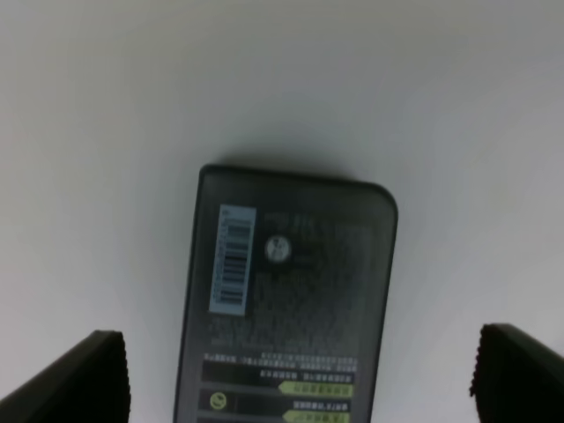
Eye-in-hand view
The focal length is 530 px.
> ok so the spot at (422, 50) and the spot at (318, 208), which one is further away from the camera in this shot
Farther: the spot at (422, 50)
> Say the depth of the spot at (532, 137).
Maybe 20.3 cm.
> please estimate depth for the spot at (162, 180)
Depth: 18.9 cm.
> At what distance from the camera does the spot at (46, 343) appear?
I'd estimate 19.3 cm.
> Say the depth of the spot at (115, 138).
18.5 cm or so.
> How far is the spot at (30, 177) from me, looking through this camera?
That's 18.3 cm.
